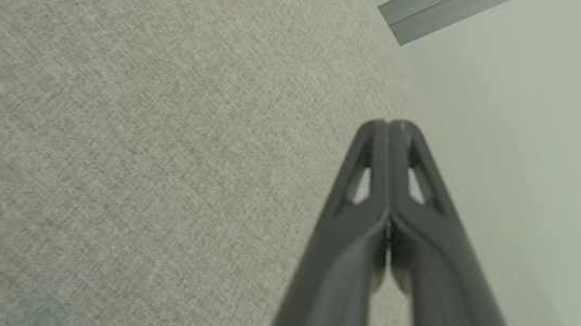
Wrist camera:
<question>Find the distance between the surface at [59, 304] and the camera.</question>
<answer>0.166 m</answer>
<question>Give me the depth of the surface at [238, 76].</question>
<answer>0.245 m</answer>
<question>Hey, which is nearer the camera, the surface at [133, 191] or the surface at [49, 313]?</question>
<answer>the surface at [49, 313]</answer>
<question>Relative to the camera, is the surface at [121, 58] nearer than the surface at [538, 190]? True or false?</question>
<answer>true</answer>
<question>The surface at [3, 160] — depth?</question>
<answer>0.163 m</answer>
